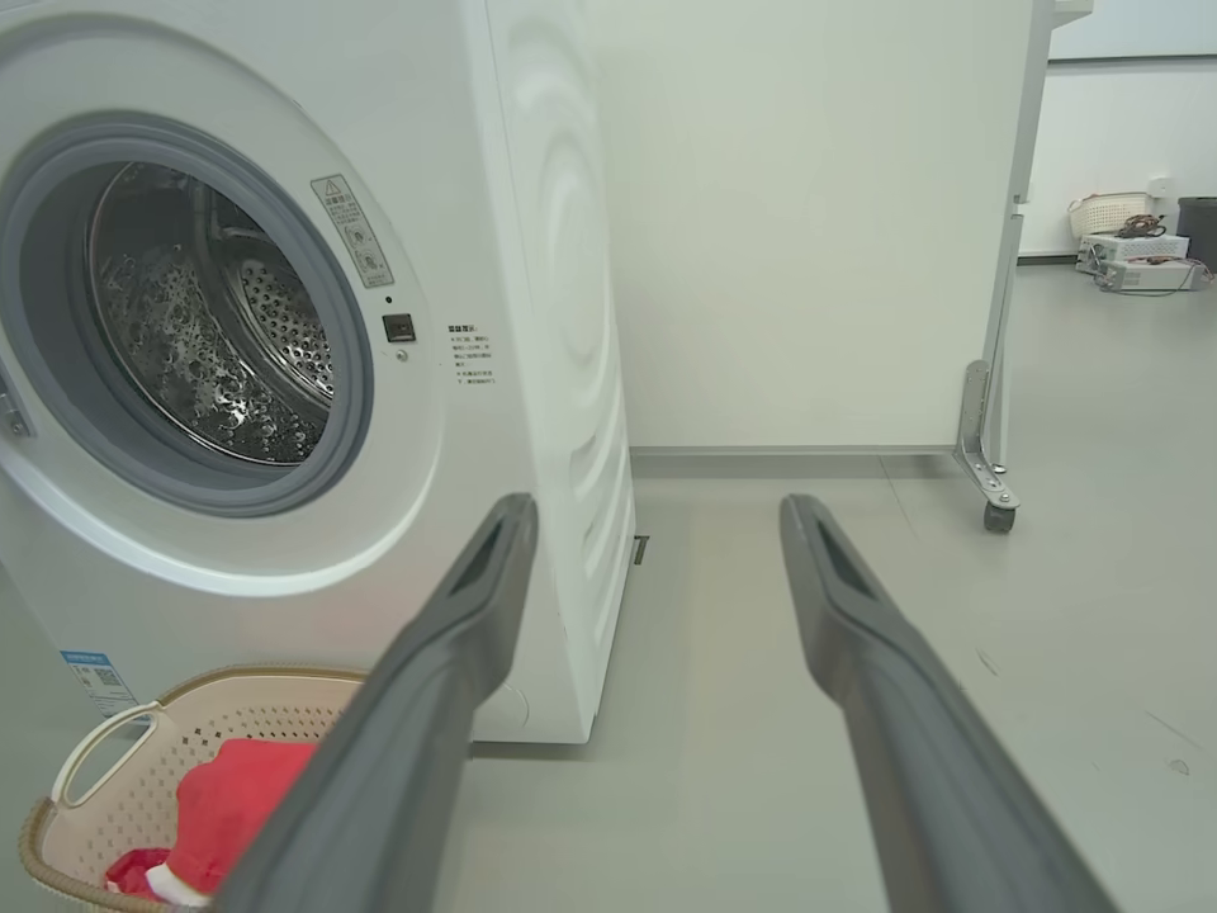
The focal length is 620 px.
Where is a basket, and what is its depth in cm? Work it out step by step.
Location: (1099, 213)
Endpoints: (1070, 221), (1151, 202)
Span in the image = √((1151 - 1070)² + (221 - 202)²) = 83 px
Physical span ≈ 39.5 cm
Depth = focal length · physical span / span in the image = 620 · 39.5 / 83 = 295.1 cm
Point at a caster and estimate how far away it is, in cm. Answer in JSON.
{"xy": [998, 515], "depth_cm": 97.1}
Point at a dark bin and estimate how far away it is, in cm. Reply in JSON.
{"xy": [1212, 217], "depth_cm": 283.8}
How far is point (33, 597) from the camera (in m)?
0.628
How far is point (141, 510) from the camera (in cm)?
58.4
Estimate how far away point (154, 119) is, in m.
0.426
